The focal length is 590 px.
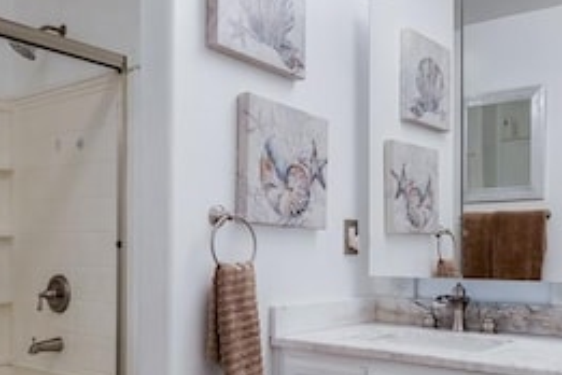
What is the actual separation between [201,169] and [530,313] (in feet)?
3.76

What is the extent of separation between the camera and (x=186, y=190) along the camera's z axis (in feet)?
5.26

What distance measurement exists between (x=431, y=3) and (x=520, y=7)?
1.07 ft

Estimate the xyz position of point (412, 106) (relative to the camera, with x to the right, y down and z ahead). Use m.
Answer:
(0.49, -0.28, 2.12)

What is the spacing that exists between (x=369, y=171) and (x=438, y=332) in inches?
25.8

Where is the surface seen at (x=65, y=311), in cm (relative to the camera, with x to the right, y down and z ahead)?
(-108, 66, 314)

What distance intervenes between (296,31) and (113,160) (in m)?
1.36

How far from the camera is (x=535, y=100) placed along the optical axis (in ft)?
6.13

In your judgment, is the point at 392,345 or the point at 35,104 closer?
the point at 392,345

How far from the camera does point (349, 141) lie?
220 centimetres

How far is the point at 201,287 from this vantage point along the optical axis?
162 centimetres

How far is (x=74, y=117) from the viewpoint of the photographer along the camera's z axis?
3195mm

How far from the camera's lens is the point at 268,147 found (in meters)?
1.80

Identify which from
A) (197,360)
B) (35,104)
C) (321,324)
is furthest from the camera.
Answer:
(35,104)

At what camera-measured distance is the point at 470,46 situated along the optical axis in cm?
202

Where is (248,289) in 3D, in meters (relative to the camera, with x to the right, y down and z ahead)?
(-0.08, 0.29, 1.62)

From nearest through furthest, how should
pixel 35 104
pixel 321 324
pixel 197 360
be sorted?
pixel 197 360, pixel 321 324, pixel 35 104

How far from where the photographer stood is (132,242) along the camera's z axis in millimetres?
2839

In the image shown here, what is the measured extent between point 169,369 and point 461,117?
1.27 meters

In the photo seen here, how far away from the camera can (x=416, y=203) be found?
2.08 metres

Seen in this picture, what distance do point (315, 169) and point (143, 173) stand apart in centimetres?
58

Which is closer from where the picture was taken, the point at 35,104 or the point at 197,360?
the point at 197,360
